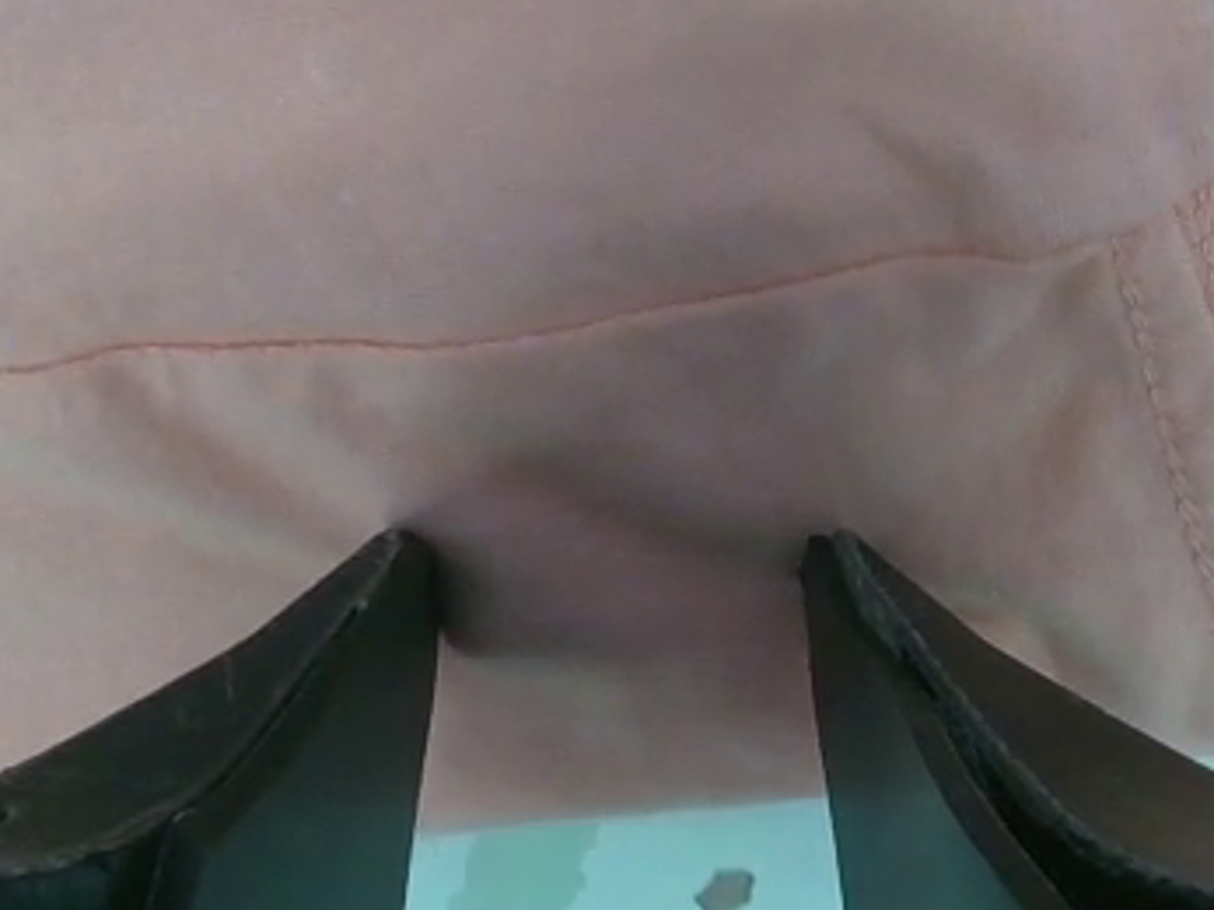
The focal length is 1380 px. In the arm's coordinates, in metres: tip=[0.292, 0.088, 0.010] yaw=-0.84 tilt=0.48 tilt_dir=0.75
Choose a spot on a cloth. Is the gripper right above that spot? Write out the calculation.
Cloth: at (610, 64)
Where the gripper would land: (620, 559)
Gap right in the image: about 0.000 m
Gap up in the image: about 0.054 m
Image right, in the arm's axes = (cos(yaw), sin(yaw)) = (cos(-0.84), sin(-0.84)) = (0.667, -0.745)
Image up, in the arm's axes = (-sin(yaw), cos(yaw)) = (0.745, 0.667)
Move = gap right * image right + gap up * image up = 0.000 * (0.667, -0.745) + 0.054 * (0.745, 0.667) = (0.040, 0.036) m
New position = tip + move = (0.292, 0.088) + (0.040, 0.036) = (0.332, 0.124) m
Distance to move = sqrt(0.040^2 + 0.036^2) = 0.054 m
Lined up (within 0.02 m)? 0.054 >= 0.02, so no
